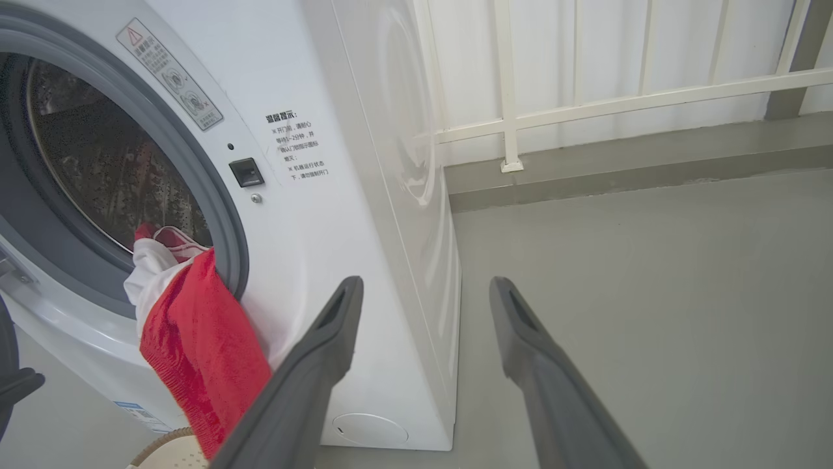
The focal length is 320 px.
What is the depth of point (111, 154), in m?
0.506
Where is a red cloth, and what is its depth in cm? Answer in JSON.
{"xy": [200, 349], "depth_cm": 32.5}
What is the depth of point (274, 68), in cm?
18.7
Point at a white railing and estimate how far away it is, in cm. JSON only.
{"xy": [623, 106], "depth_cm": 87.1}
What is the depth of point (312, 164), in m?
0.217
